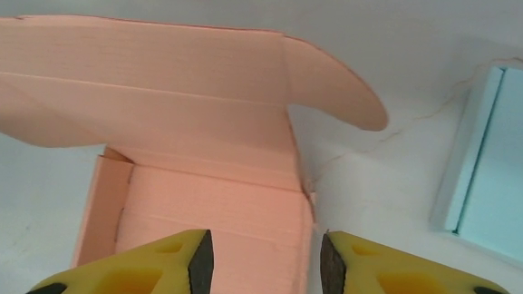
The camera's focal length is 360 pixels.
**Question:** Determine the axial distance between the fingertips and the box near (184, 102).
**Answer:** 6.4 centimetres

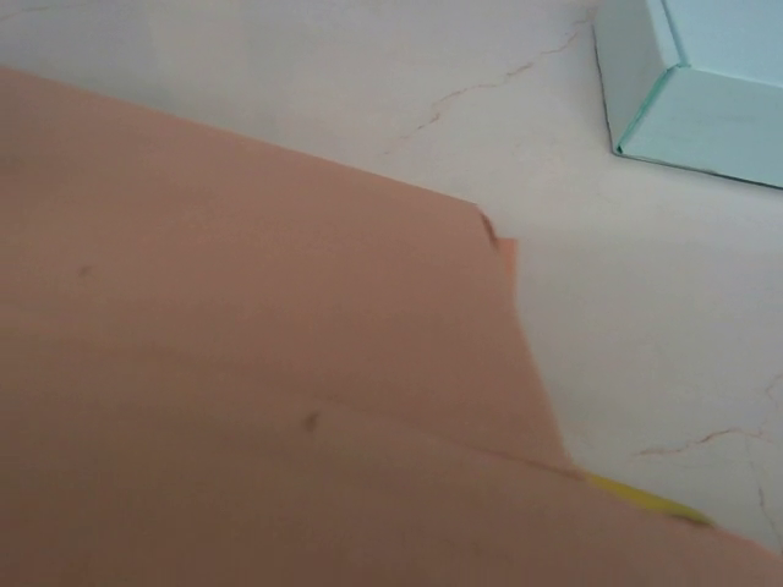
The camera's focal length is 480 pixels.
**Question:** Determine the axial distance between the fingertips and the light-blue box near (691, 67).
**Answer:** 12.0 centimetres

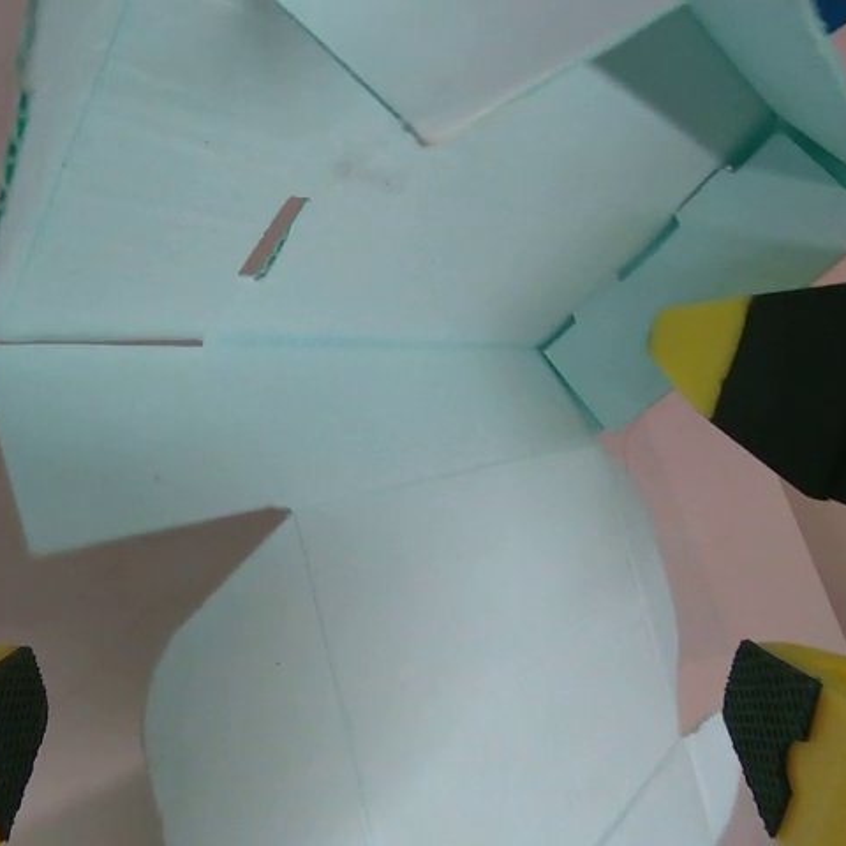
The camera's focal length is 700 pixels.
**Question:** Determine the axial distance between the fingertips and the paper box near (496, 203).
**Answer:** 9.5 centimetres

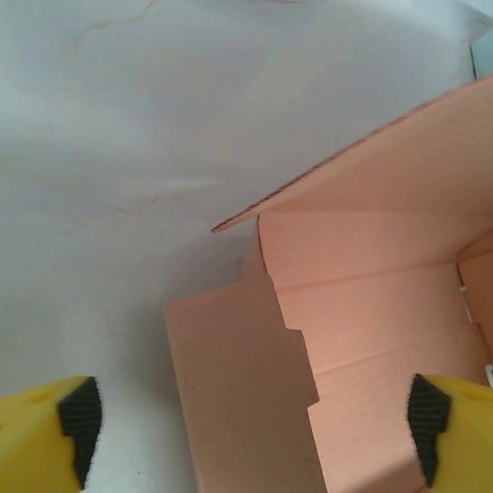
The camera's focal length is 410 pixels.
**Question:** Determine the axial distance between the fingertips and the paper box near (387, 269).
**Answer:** 10.7 centimetres

